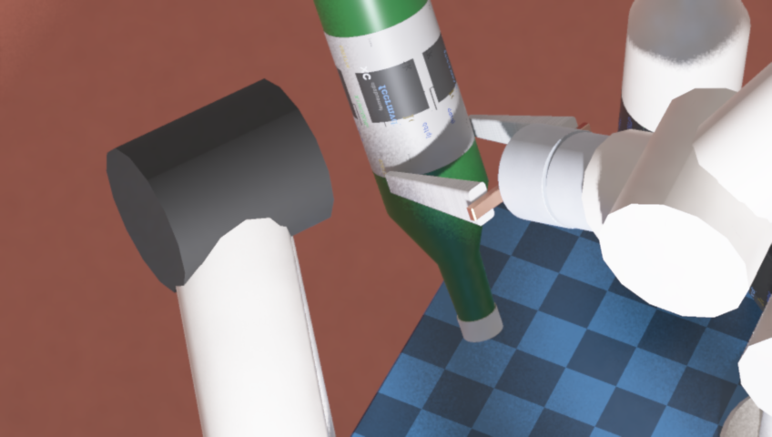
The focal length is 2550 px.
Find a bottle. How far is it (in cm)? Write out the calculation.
Pixel: (414, 134)
Endpoints: (375, 178), (476, 143)
Span in the image = √((476 − 375)² + (178 − 143)²) = 107 px
Actual span ≈ 7.5 cm
Distance from the camera = focal length × actual span / span in the image = 2550 × 7.5 / 107 = 178.7 cm
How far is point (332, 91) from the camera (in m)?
3.248
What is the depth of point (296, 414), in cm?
126.9
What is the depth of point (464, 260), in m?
1.816
